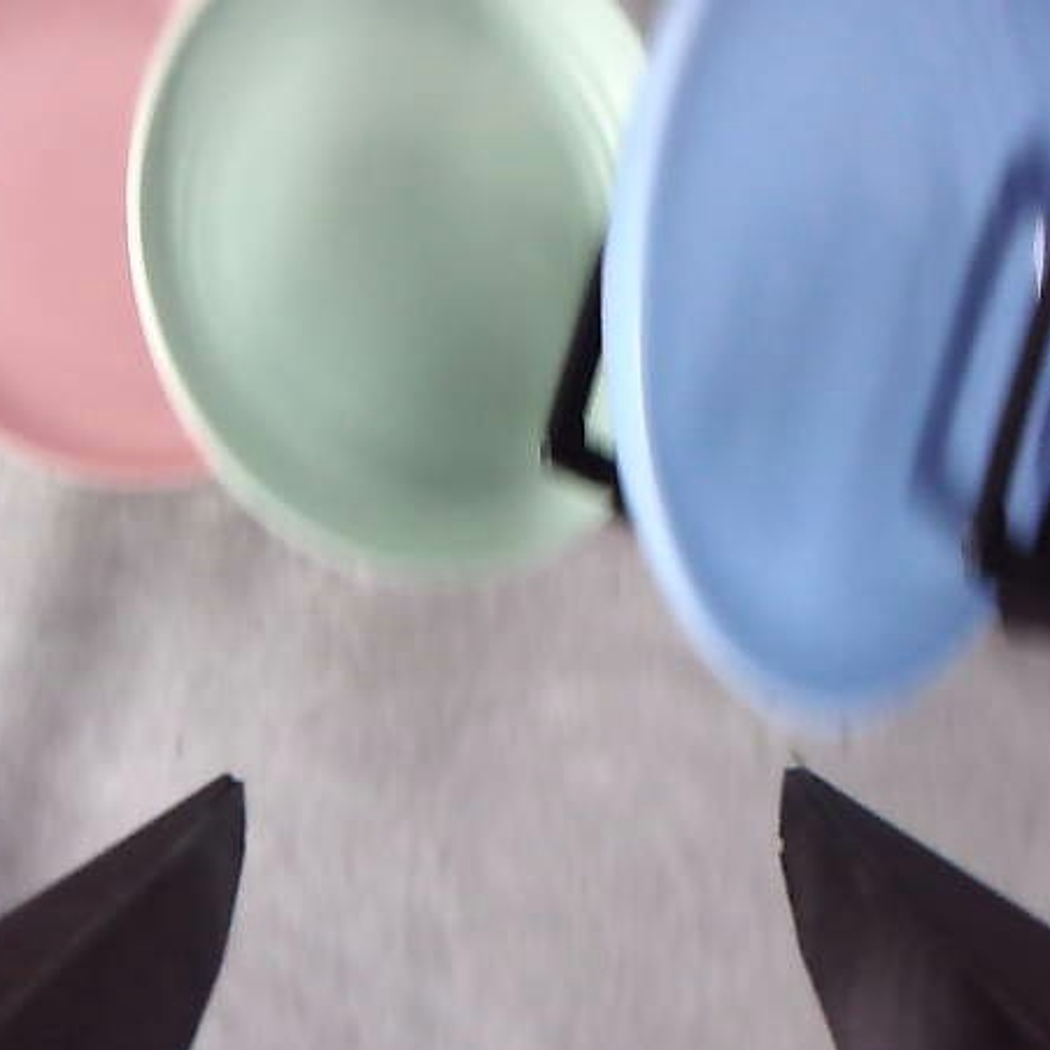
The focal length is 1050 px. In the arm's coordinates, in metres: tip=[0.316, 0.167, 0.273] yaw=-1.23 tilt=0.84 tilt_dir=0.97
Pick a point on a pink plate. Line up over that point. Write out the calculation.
Pink plate: at (1, 257)
Spot straight below the gripper: (944, 842)
Gap right in the picture ≈ -0.284 m
Gap up in the picture ≈ 0.208 m
Picture right, in the arm's axes = (cos(yaw), sin(yaw)) = (cos(-1.23), sin(-1.23)) = (0.334, -0.942)
Picture up, in the arm's axes = (-sin(yaw), cos(yaw)) = (0.942, 0.334)
Move = gap right × picture right + gap up × picture up = -0.284 × (0.334, -0.942) + 0.208 × (0.942, 0.334) = (0.101, 0.337) m
Goal = tip + move = (0.316, 0.167) + (0.101, 0.337) = (0.417, 0.504) m
Length of the move = √(0.101² + 0.337²) = 0.352 m
Lined up already (within 0.02 m)? 0.352 ≥ 0.02, so no
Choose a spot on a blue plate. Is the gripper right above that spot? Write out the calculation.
Blue plate: at (839, 350)
Spot straight below the gripper: (944, 842)
Gap right in the picture ≈ 0.005 m, ignoring height (the point only appears left of the landing spot because of the viewpoint)
Gap up in the picture ≈ 0.120 m
Picture right, in the arm's axes = (cos(yaw), sin(yaw)) = (cos(-1.23), sin(-1.23)) = (0.334, -0.942)
Picture up, in the arm's axes = (-sin(yaw), cos(yaw)) = (0.942, 0.334)
Move = gap right × picture right + gap up × picture up = 0.005 × (0.334, -0.942) + 0.120 × (0.942, 0.334) = (0.115, 0.035) m
Goal = tip + move = (0.316, 0.167) + (0.115, 0.035) = (0.431, 0.202) m
Length of the move = √(0.115² + 0.035²) = 0.120 m
Lined up (within 0.02 m)? 0.120 ≥ 0.02, so no
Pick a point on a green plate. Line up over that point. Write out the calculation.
Green plate: at (364, 280)
Spot straight below the gripper: (944, 842)
Gap right in the picture ≈ -0.130 m
Gap up in the picture ≈ 0.167 m
Picture right, in the arm's axes = (cos(yaw), sin(yaw)) = (cos(-1.23), sin(-1.23)) = (0.334, -0.942)
Picture up, in the arm's axes = (-sin(yaw), cos(yaw)) = (0.942, 0.334)
Move = gap right × picture right + gap up × picture up = -0.130 × (0.334, -0.942) + 0.167 × (0.942, 0.334) = (0.114, 0.178) m
Goal = tip + move = (0.316, 0.167) + (0.114, 0.178) = (0.430, 0.345) m
Length of the move = √(0.114² + 0.178²) = 0.211 m
Lined up already (within 0.02 m)? 0.211 ≥ 0.02, so no
